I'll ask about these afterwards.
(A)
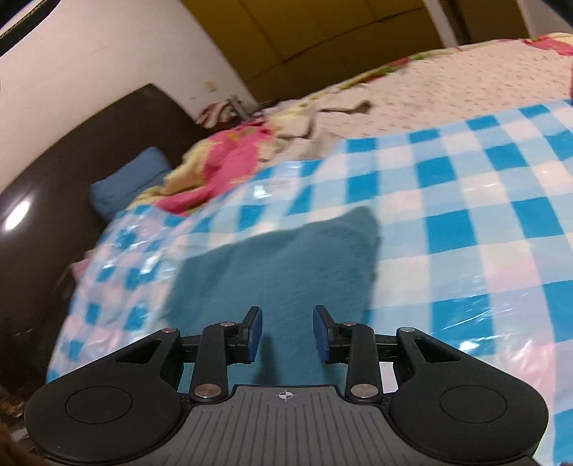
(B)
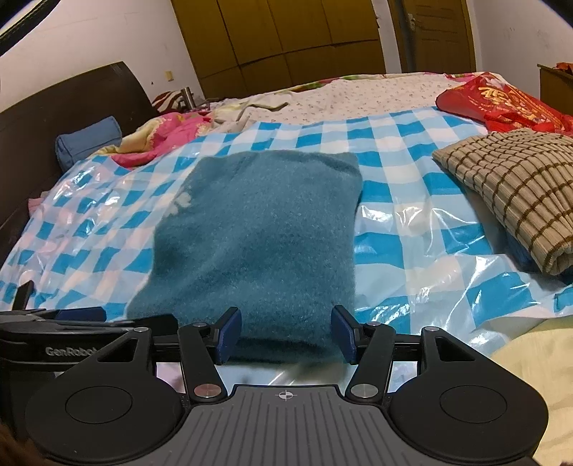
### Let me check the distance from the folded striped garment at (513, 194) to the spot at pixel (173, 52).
Approximately 2.524m.

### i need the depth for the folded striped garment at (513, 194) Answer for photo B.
Approximately 0.186m.

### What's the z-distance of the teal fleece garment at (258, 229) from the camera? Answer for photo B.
Approximately 0.231m.

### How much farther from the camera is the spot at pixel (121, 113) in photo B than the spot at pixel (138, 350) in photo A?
1.048m.

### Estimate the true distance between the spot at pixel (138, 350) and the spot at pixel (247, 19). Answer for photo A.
Approximately 2.397m.

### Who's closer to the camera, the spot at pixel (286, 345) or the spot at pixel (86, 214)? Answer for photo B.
The spot at pixel (286, 345).

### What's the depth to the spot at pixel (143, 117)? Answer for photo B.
Approximately 1.281m.

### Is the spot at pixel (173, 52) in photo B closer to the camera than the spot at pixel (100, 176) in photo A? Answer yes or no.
No.

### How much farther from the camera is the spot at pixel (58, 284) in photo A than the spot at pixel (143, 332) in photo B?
0.569m.

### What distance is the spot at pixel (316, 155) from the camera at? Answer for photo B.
Approximately 0.345m.

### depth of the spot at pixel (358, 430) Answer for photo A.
Approximately 0.045m.

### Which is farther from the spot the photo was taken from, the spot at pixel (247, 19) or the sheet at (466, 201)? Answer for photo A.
The spot at pixel (247, 19).

